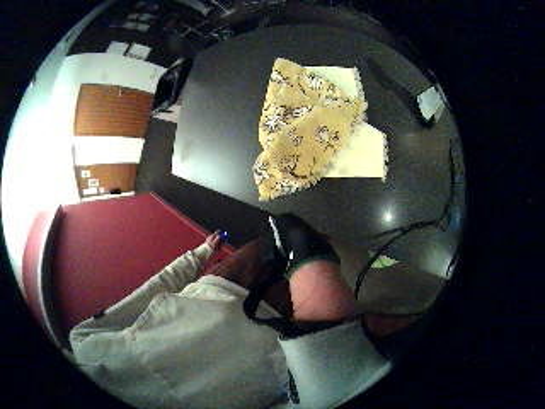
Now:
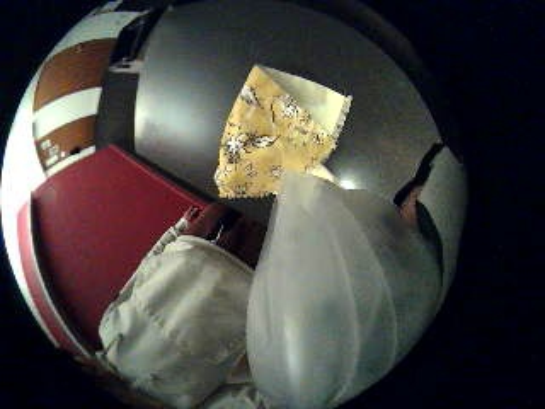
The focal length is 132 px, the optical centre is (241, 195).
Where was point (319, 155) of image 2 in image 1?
[358, 113]
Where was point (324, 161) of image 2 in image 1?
[365, 119]
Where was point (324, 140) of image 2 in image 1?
[355, 101]
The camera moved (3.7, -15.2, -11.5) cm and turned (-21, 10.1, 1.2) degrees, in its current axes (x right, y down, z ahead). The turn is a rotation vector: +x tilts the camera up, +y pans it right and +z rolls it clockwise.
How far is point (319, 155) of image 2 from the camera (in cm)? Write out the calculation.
In image 1: (358, 113)
Lens distortion: too large to triangulate
Depth by eye ≈ 26.6 cm
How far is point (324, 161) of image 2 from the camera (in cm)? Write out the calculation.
In image 1: (365, 119)
Lens distortion: too large to triangulate
Depth by eye ≈ 27.3 cm
